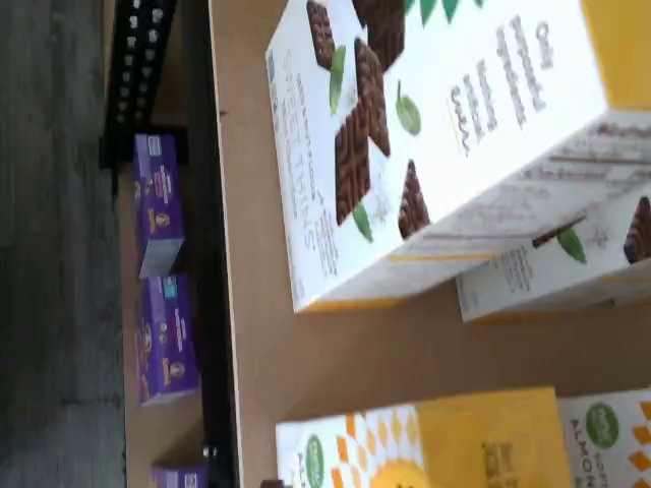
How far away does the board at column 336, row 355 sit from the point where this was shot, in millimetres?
293 mm

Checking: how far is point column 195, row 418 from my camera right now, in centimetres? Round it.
89 cm

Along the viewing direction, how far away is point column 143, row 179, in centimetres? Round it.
75 cm

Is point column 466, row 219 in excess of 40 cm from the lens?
nope

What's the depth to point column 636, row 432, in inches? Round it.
10 in

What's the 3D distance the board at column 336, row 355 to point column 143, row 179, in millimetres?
533 mm

